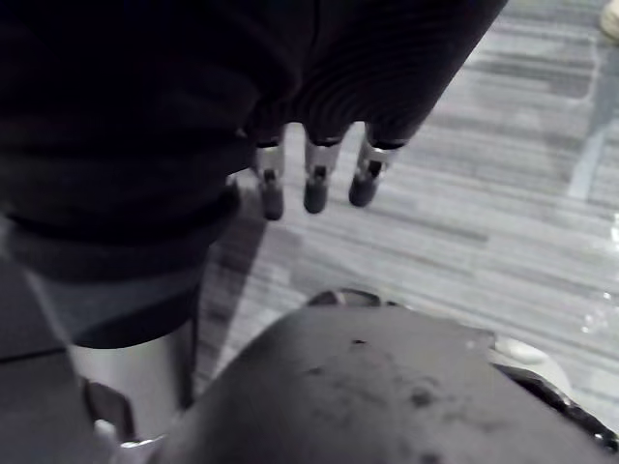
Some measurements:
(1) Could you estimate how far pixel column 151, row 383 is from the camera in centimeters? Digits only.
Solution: 7.2
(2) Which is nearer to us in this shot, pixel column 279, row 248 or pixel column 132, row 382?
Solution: pixel column 132, row 382
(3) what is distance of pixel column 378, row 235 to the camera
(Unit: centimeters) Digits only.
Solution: 61.2
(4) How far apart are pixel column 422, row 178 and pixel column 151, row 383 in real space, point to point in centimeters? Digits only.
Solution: 63.0
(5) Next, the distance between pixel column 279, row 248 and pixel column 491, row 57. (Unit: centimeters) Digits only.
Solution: 60.0
